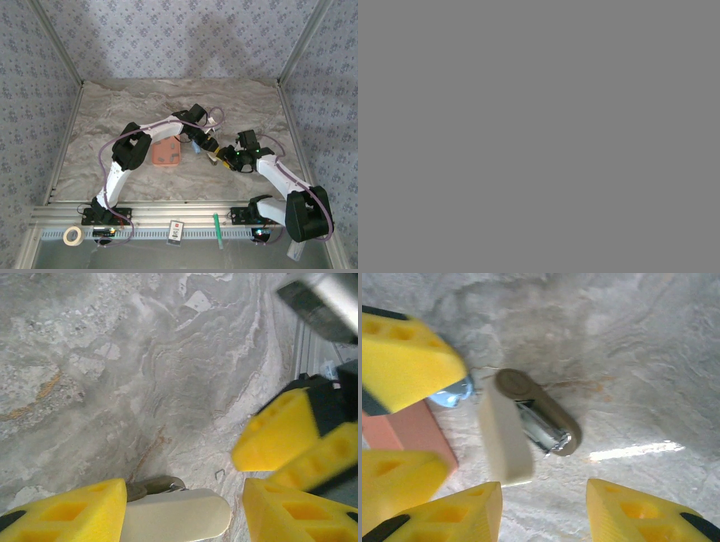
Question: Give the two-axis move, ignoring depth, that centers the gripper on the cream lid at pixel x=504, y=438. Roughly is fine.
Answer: left by 2 cm and up by 1 cm

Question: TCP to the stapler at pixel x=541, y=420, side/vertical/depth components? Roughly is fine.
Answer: left by 0 cm, up by 1 cm and forward by 5 cm

